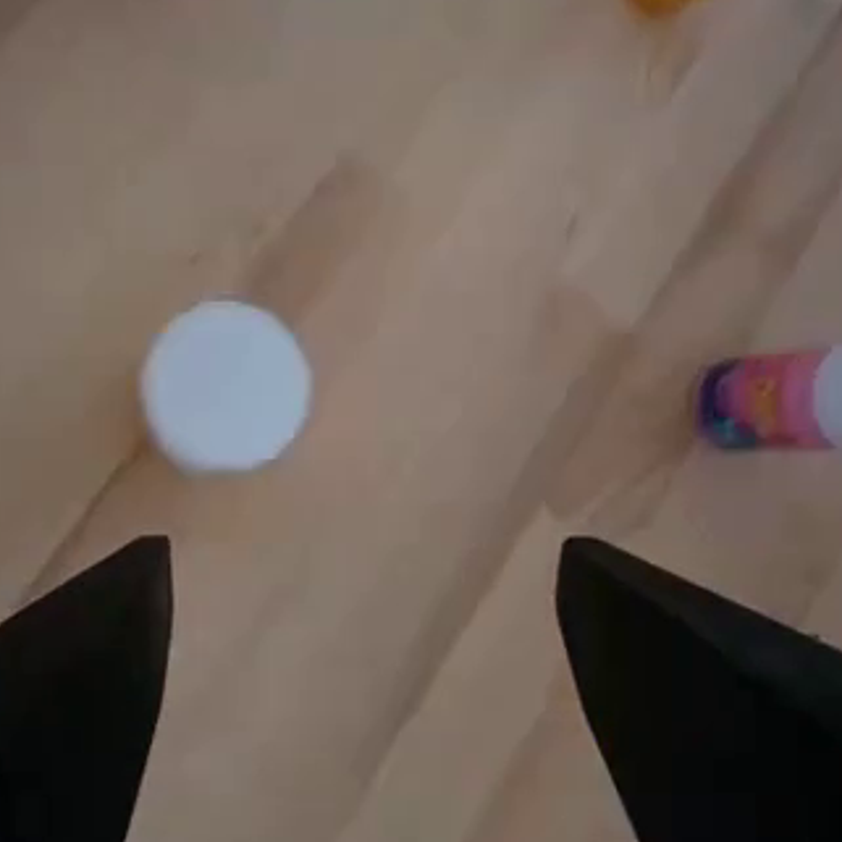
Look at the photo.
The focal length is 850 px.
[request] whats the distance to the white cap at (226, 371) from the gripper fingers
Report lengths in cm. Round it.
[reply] 12 cm.
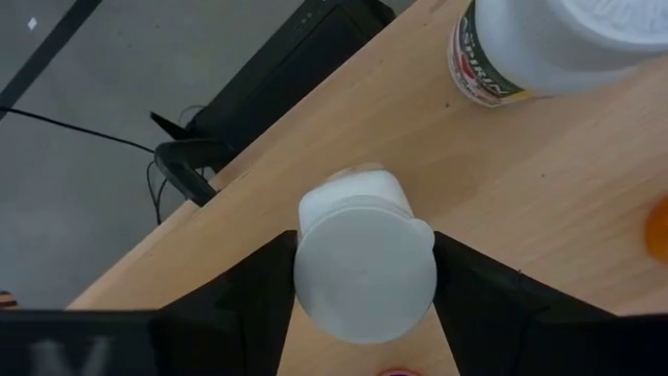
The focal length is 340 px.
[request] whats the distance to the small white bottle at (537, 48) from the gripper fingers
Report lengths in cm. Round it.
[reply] 7 cm.
